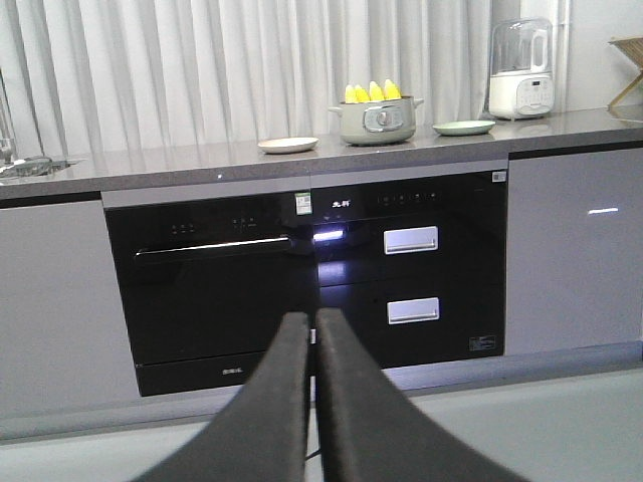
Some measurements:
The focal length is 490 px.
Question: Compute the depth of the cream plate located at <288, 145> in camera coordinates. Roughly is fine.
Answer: 5 ft

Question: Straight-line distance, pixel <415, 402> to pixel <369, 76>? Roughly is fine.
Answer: 4 ft

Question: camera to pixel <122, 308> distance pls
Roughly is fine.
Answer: 5 ft

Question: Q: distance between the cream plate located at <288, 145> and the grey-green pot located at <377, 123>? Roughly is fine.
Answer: 1 ft

